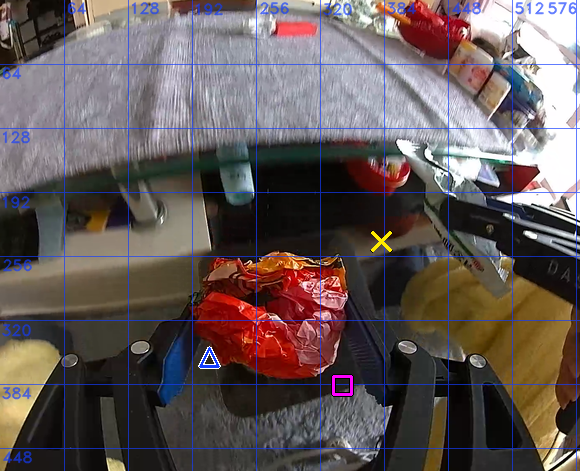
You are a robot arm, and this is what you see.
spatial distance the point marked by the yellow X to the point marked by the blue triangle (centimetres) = 41.5
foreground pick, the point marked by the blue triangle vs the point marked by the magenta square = point marked by the magenta square
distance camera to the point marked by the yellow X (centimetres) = 52.8
